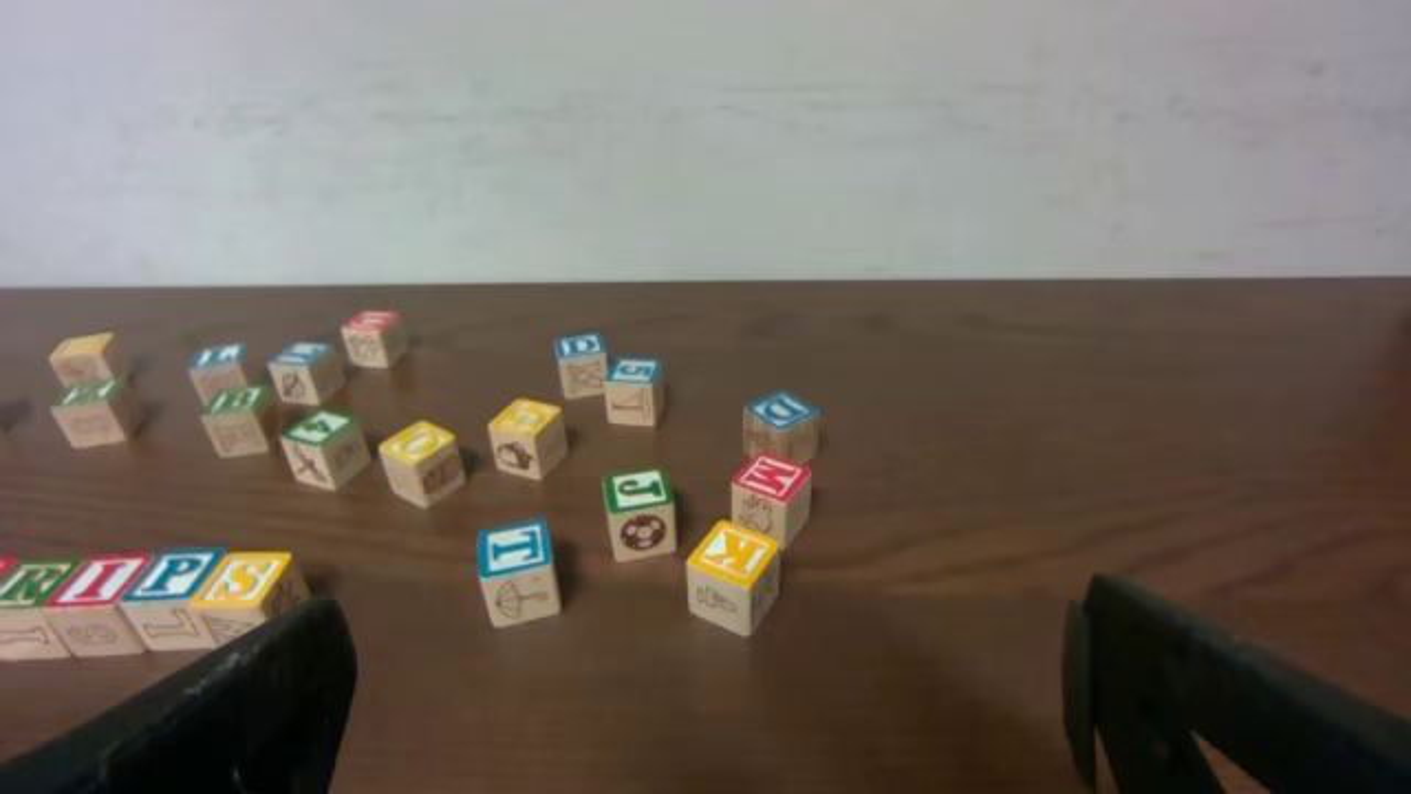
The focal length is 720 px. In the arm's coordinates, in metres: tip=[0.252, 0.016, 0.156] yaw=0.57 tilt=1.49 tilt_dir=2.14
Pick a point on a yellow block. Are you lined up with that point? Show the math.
Yellow block: at (737, 550)
Where the gripper would land, going straight down: below the picture
Error right in the picture ≈ 0.011 m
Error up in the picture ≈ 0.164 m
Picture right, in the arm's axes = (cos(yaw), sin(yaw)) = (cos(0.57), sin(0.57)) = (0.842, 0.540)
Picture up, in the arm's axes = (-sin(yaw), cos(yaw)) = (-0.540, 0.842)
Move = error right · picture right + error up · picture up = 0.011 · (0.842, 0.540) + 0.164 · (-0.540, 0.842) = (-0.079, 0.144) m
Target = tip + move = (0.252, 0.016) + (-0.079, 0.144) = (0.173, 0.160) m
Distance to move = √((-0.079)² + 0.144²) = 0.164 m
Lined up (within 0.02 m)? 0.164 ≥ 0.02, so no
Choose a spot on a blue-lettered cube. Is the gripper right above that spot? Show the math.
Blue-lettered cube: at (781, 417)
Where the gripper would land, going straight down: below the picture
Error right in the picture ≈ 0.038 m
Error up in the picture ≈ 0.262 m
Picture right, in the arm's axes = (cos(yaw), sin(yaw)) = (cos(0.57), sin(0.57)) = (0.842, 0.540)
Picture up, in the arm's axes = (-sin(yaw), cos(yaw)) = (-0.540, 0.842)
Move = error right · picture right + error up · picture up = 0.038 · (0.842, 0.540) + 0.262 · (-0.540, 0.842) = (-0.109, 0.241) m
Target = tip + move = (0.252, 0.016) + (-0.109, 0.241) = (0.143, 0.257) m
Distance to move = √((-0.109)² + 0.241²) = 0.265 m
Lined up (within 0.02 m)? 0.265 ≥ 0.02, so no
